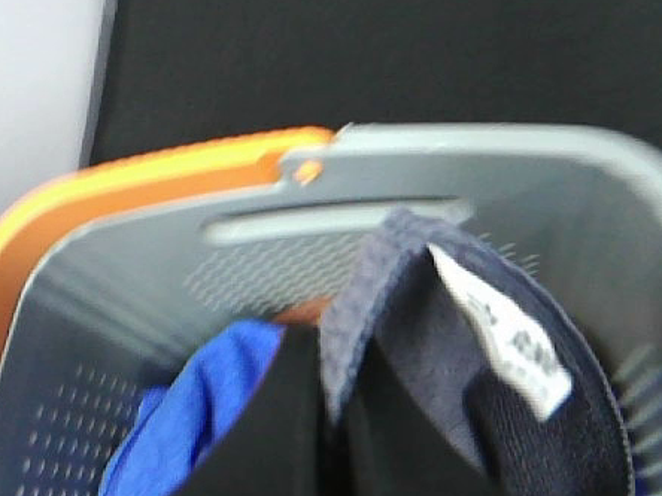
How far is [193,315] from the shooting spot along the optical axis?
0.391m

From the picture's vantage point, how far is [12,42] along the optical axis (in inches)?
22.40

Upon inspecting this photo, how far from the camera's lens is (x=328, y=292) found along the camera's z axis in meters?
0.379

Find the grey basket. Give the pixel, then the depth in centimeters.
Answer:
(519, 151), 27.2 centimeters

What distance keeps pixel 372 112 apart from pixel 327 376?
0.424 m

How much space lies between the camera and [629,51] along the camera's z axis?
478mm

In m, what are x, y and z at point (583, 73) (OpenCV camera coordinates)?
(0.166, -0.115, 0.481)

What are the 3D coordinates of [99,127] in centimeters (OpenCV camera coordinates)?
(-17.8, -9.3, 55.8)

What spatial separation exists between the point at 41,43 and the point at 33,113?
6.3 cm

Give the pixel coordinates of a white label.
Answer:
[512, 344]

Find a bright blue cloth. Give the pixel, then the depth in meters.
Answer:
[199, 417], 0.363 meters

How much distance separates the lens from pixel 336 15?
546 millimetres

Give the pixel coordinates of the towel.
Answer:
[421, 368]

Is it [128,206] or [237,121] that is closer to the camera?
[128,206]

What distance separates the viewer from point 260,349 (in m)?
0.392

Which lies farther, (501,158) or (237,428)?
(501,158)

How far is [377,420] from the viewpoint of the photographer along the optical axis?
0.089m

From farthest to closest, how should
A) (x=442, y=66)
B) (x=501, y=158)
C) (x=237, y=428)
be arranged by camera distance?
(x=442, y=66), (x=501, y=158), (x=237, y=428)

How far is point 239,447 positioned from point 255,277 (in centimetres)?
27.9

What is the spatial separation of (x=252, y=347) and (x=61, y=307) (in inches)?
3.95

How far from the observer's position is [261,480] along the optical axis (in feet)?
0.251
